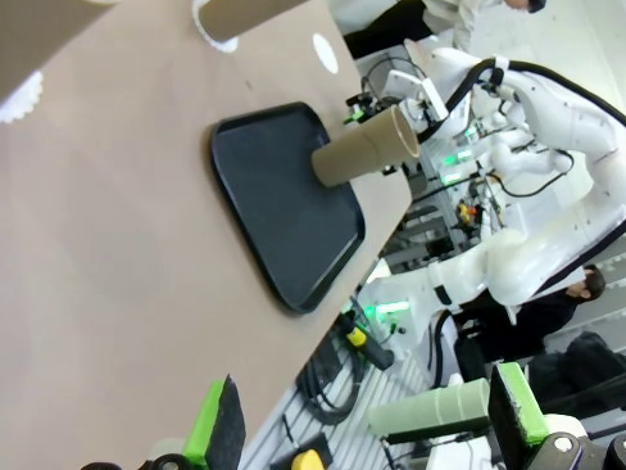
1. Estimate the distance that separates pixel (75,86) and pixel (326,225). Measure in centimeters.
43.8 cm
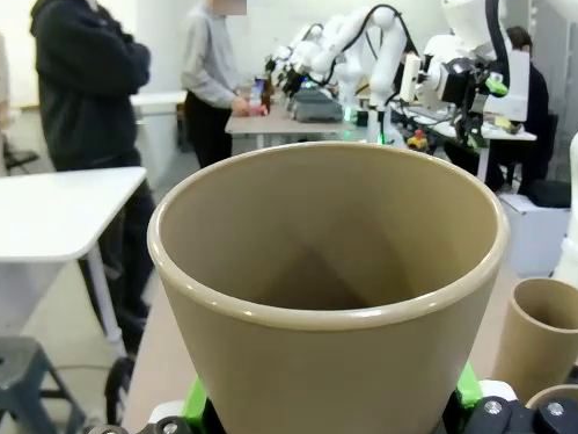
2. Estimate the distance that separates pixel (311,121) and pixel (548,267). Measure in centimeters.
155.0 cm
